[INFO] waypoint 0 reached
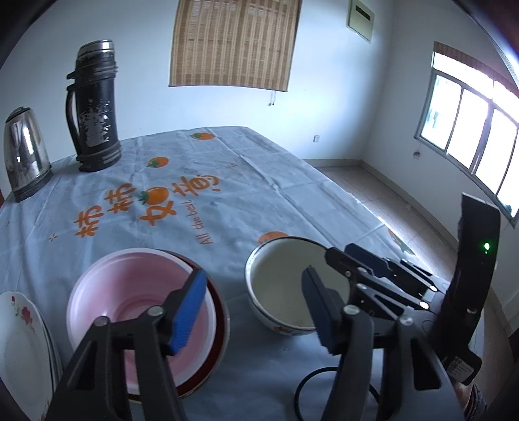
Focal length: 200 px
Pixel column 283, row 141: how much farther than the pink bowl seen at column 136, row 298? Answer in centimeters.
197.3 centimeters
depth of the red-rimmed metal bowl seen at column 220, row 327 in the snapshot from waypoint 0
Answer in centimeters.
11.8 centimeters
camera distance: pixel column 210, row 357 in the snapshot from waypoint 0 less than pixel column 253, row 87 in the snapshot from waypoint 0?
yes
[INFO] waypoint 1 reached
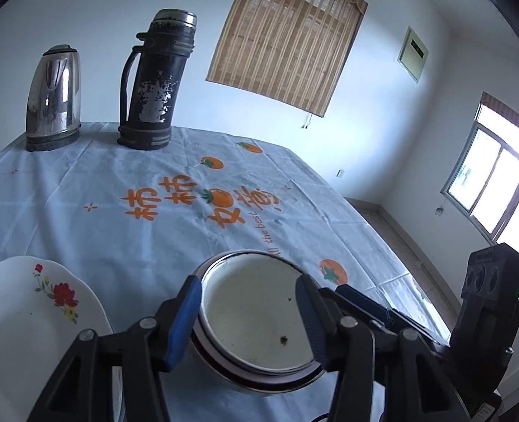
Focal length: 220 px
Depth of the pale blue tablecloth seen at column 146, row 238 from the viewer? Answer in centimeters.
23.9 centimeters
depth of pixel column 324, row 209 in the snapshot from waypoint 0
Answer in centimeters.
35.2 centimeters
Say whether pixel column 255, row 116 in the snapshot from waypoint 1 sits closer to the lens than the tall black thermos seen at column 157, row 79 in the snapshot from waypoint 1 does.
no
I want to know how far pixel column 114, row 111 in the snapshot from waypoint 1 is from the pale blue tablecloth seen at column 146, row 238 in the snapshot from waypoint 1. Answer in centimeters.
167.3 centimeters
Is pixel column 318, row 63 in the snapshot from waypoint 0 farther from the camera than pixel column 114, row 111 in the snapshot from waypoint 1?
yes
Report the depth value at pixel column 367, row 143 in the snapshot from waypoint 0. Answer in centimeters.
271.8 centimeters
